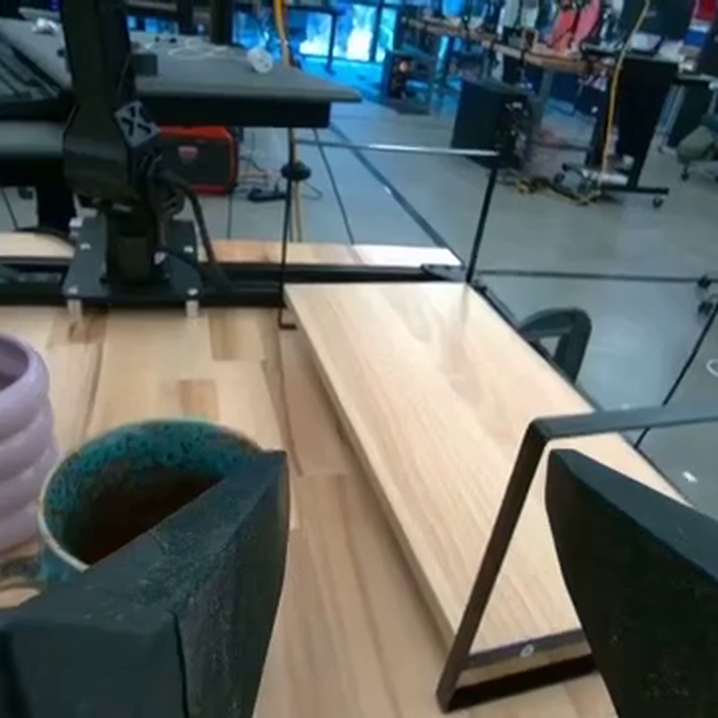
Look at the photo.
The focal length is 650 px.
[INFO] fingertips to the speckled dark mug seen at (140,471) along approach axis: 17.6 centimeters
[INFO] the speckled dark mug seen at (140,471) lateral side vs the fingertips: left
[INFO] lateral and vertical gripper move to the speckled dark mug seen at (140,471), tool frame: 11.8 centimeters to the left / 10.2 centimeters down
